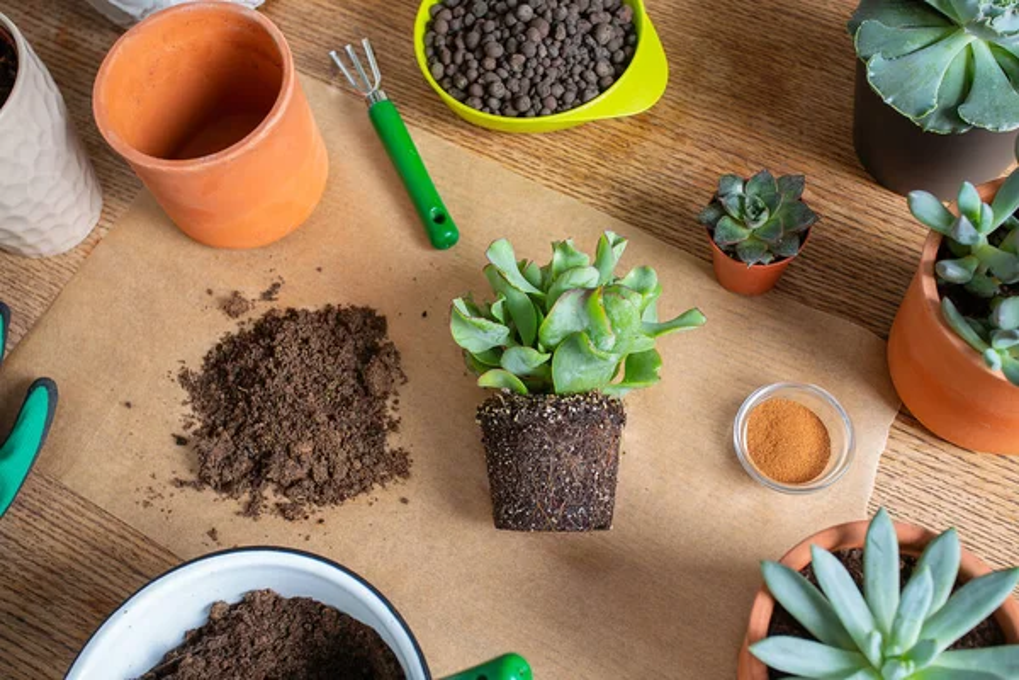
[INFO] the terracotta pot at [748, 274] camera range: 92 cm
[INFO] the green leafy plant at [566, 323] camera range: 83 cm
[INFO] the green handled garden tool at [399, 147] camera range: 97 cm
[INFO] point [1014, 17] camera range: 82 cm
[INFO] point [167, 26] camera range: 92 cm
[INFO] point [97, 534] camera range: 92 cm
